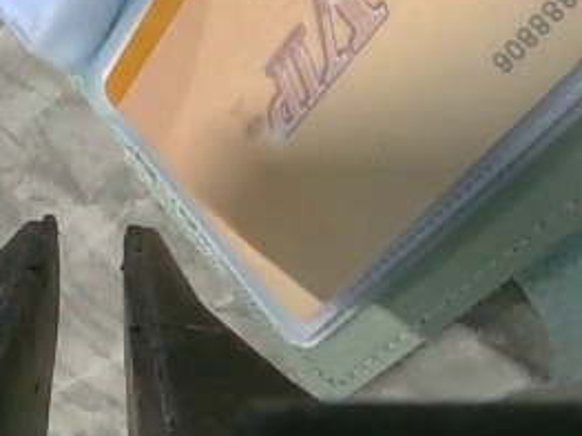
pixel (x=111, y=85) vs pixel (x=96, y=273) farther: Pixel (x=96, y=273).
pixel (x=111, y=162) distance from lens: 18.5 cm.
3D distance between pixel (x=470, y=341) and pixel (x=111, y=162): 7.4 cm.
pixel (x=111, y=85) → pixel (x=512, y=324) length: 7.5 cm.
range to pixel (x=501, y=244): 13.8 cm.
